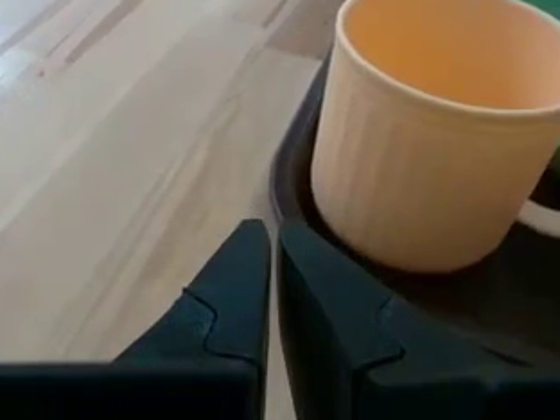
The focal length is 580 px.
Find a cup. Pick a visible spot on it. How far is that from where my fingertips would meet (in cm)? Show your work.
Where the fingertips would meet: at (279, 251), depth: about 11.0 cm
Cup: at (462, 72), depth: about 23.7 cm
Forward = object depth - fingertip depth = 23.7 - 11.0 = 12.7 cm
Right of the fingertips: about 8.7 cm
Down from the fingertips: about -5.1 cm
Distance = sqrt(forward^2 + right^2 + down^2) = sqrt(12.7^2 + 8.7^2 + (-5.1)^2) = 16.2 cm
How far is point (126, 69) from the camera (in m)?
0.34
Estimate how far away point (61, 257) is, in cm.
23.8
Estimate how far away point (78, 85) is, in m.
0.33
